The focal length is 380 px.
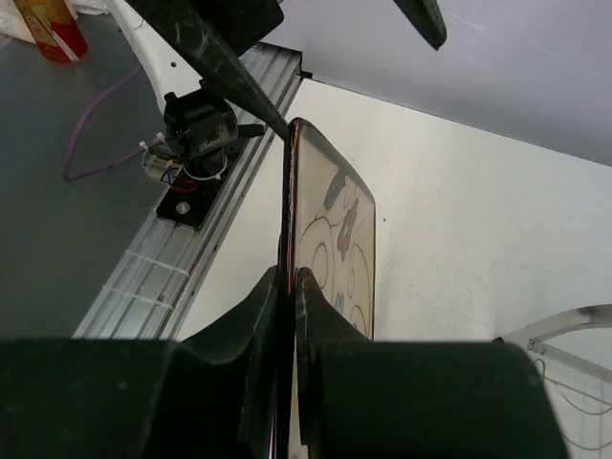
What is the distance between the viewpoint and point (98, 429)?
3.0 centimetres

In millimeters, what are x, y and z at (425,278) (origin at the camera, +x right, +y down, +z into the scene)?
(164, 61, 519)

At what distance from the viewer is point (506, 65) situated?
614 millimetres

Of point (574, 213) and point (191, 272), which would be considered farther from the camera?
point (574, 213)

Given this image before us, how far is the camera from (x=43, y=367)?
3.2 centimetres

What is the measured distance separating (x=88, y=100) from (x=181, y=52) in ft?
1.86

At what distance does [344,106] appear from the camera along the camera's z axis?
67.4 centimetres

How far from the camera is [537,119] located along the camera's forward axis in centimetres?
67.1

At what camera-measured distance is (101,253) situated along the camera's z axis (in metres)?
0.50

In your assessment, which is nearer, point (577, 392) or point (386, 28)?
point (577, 392)

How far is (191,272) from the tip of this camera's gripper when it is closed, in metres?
0.38

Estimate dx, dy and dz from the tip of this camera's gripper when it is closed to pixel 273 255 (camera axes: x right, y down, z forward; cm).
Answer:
(-4.0, 1.2, 36.7)

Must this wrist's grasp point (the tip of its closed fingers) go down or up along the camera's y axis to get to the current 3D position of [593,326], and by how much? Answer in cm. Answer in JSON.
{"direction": "down", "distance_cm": 6.8}

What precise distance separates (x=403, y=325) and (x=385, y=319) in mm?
23

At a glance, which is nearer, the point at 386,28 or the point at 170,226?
the point at 170,226

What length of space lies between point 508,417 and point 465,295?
0.53m

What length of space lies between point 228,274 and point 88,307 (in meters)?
0.17

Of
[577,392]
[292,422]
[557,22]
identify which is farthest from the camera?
[557,22]

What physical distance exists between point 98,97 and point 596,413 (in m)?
0.85

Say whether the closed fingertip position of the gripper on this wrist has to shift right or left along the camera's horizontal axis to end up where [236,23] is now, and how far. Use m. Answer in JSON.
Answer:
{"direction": "left", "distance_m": 0.033}

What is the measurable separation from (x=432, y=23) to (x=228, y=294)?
390 millimetres

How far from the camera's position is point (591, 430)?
1.414 feet

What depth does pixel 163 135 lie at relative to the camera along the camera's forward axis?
1.980ft

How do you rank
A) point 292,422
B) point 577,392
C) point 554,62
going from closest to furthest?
point 292,422
point 577,392
point 554,62

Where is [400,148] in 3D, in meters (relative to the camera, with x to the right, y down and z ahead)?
(0.159, -0.146, 0.634)

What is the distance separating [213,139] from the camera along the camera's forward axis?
0.47 metres

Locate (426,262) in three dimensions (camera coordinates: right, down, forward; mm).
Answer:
(171, 39, 532)
